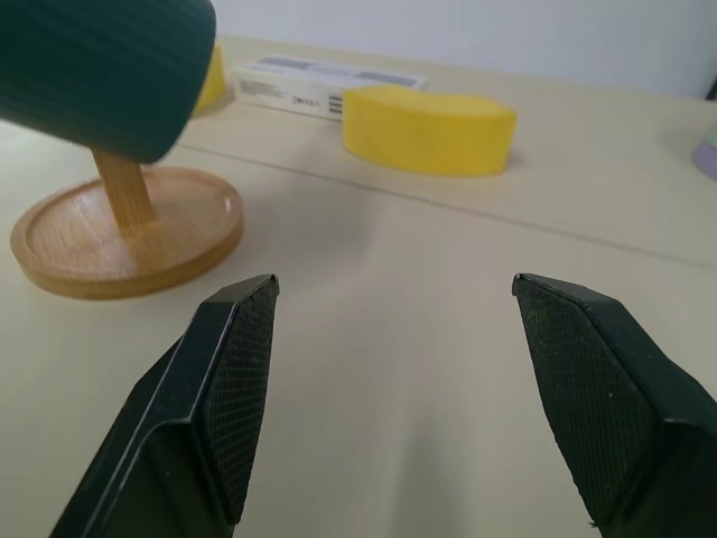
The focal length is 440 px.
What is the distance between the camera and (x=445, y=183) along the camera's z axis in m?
0.334

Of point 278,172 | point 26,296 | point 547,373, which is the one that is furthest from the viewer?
point 278,172

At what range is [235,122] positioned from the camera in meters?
0.427

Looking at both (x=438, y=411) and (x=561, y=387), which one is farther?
(x=438, y=411)

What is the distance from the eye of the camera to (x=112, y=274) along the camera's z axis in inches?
8.75

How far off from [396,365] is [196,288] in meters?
0.113

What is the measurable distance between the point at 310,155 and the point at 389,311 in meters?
0.200

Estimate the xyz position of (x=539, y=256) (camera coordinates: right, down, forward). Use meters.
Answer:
(0.110, -0.007, 0.260)

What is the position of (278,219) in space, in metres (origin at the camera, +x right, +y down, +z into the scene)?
(-0.048, -0.032, 0.287)

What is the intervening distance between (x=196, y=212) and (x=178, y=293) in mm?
64

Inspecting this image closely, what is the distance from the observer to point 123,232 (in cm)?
25.2

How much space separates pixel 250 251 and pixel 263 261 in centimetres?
1.3

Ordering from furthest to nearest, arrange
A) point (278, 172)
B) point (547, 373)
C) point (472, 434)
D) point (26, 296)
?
point (278, 172), point (26, 296), point (472, 434), point (547, 373)

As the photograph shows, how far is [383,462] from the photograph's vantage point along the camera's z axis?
0.154 m

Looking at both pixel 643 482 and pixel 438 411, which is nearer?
pixel 643 482

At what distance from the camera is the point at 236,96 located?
0.466m

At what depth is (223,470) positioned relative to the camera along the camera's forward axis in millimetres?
63

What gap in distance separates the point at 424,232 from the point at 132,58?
0.592 ft

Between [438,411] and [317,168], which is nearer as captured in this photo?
[438,411]

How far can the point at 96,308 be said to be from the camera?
0.217 metres

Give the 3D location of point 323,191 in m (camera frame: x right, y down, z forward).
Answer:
(-0.021, -0.056, 0.320)

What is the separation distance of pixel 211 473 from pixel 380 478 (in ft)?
0.333

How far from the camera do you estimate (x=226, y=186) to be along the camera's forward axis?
0.985 feet
